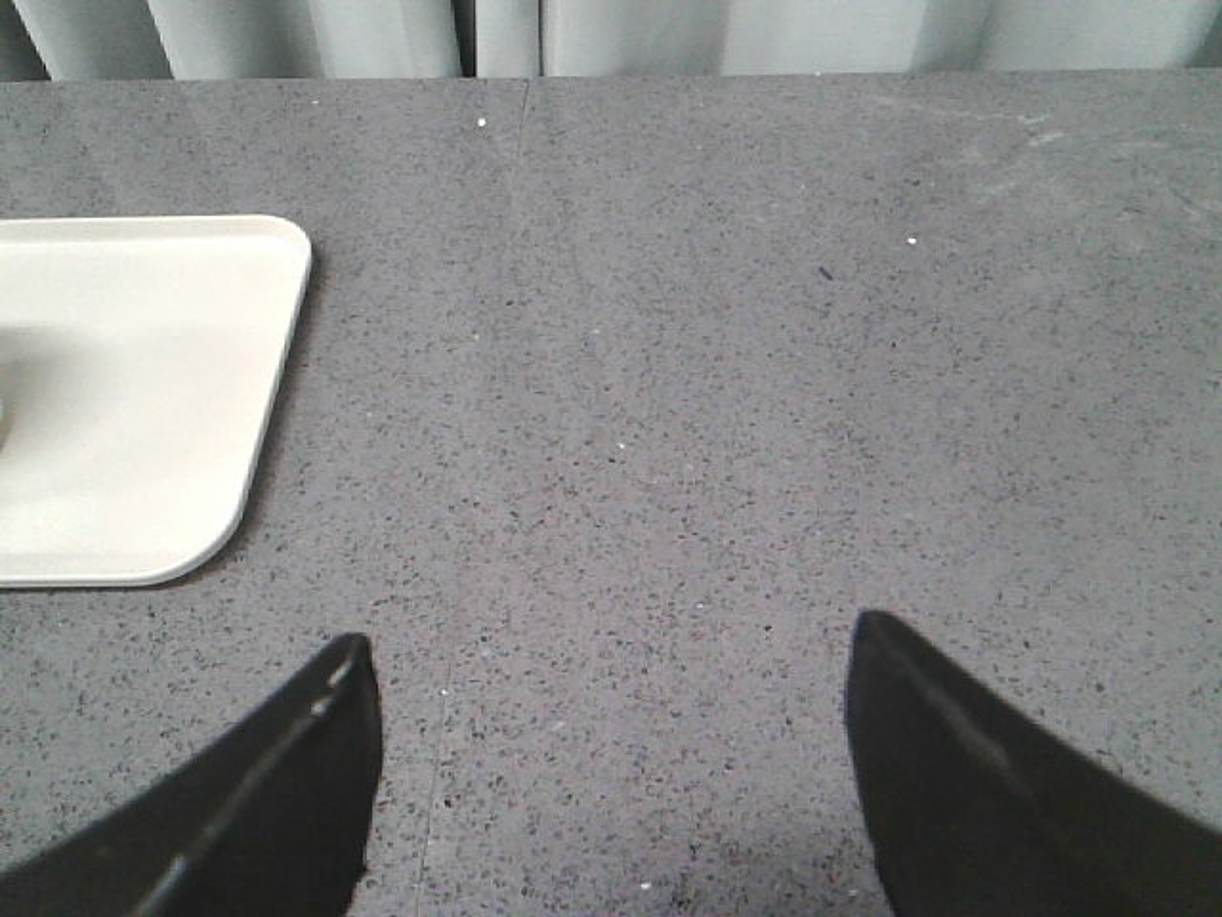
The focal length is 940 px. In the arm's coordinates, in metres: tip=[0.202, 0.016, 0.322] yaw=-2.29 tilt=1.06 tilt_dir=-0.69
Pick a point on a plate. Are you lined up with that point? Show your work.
Plate: at (134, 383)
Going straight down, the gripper lands: below the image
Offset right in the image: about -0.237 m
Offset up in the image: about 0.256 m
Image right, in the arm's axes = (cos(yaw), sin(yaw)) = (cos(-2.29), sin(-2.29)) = (-0.659, -0.752)
Image up, in the arm's axes = (-sin(yaw), cos(yaw)) = (0.752, -0.659)
Move = offset right * image right + offset up * image up = -0.237 * (-0.659, -0.752) + 0.256 * (0.752, -0.659) = (0.349, 0.010) m
New position = tip + move = (0.202, 0.016) + (0.349, 0.010) = (0.551, 0.026) m
Distance to move = sqrt(0.349^2 + 0.010^2) = 0.349 m
Lined up (within 0.02 m)? 0.349 >= 0.02, so no
